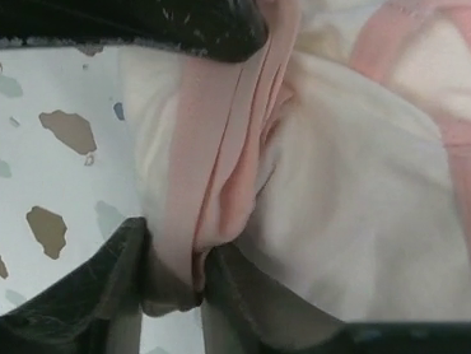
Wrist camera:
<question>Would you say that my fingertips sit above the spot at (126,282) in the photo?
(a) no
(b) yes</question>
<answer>b</answer>
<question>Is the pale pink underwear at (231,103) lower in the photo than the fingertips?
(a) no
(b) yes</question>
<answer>a</answer>
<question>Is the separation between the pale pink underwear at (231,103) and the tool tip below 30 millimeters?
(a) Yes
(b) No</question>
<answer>b</answer>
